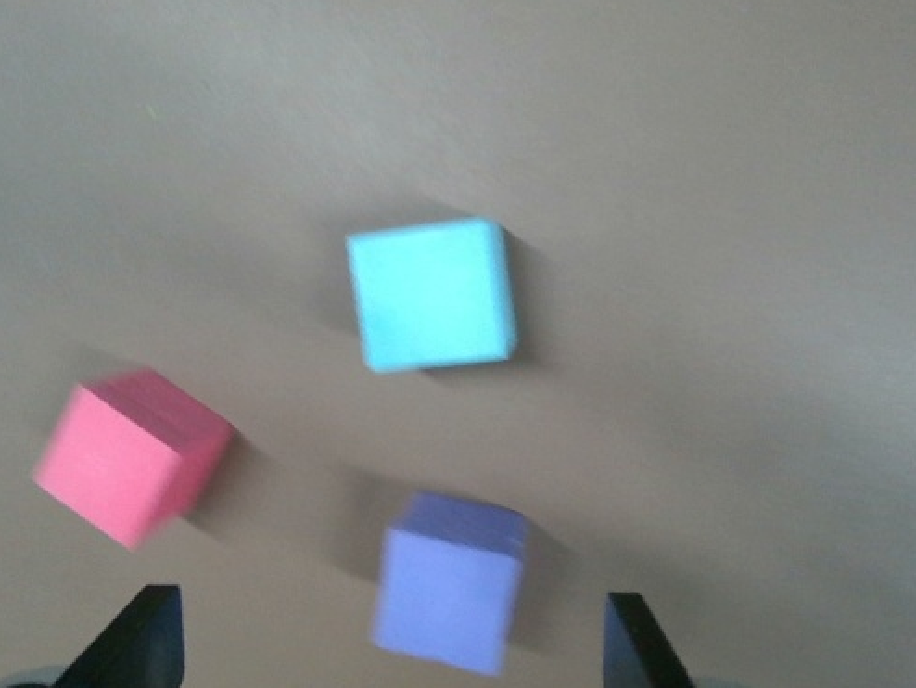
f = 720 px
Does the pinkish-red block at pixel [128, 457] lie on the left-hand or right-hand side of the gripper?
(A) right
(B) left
(B)
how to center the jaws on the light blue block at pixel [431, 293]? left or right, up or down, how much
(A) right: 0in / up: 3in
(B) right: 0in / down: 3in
(A)
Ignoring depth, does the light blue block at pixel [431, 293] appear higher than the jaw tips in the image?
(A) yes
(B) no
(A)
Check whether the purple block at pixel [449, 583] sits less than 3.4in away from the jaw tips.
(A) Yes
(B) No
(B)
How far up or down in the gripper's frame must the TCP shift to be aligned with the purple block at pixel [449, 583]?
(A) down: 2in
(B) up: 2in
(A)
